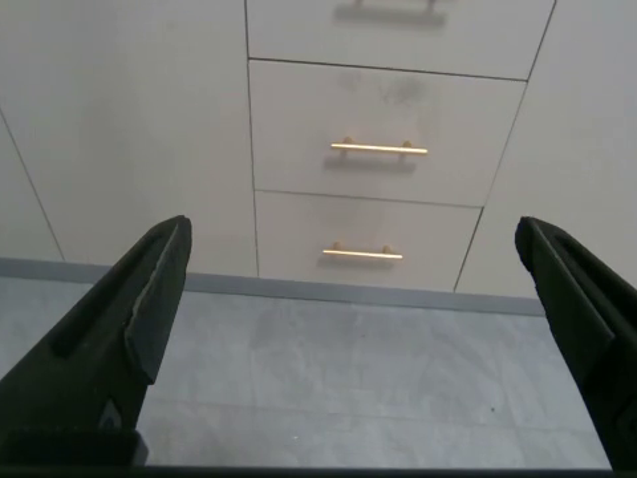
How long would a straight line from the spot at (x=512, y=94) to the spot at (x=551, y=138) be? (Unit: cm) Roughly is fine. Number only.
10
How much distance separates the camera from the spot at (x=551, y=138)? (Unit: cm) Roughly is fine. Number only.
66
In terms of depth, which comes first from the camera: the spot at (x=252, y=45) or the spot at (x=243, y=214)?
spot at (x=252, y=45)
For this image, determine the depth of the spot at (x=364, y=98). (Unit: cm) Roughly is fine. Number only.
64
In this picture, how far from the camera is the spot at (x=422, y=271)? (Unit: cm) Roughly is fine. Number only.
85
